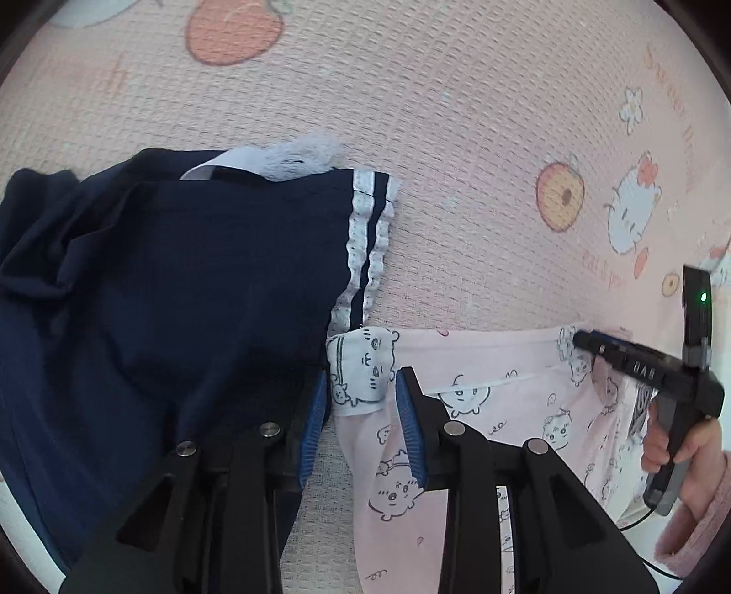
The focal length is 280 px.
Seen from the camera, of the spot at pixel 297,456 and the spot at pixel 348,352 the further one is the spot at pixel 348,352.
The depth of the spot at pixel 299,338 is twelve centimetres.
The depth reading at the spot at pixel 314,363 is twelve centimetres.
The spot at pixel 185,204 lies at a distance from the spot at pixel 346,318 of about nine centimetres.
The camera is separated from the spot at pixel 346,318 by twelve centimetres.
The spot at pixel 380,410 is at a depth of twelve centimetres.
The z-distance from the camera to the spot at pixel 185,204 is ten centimetres.
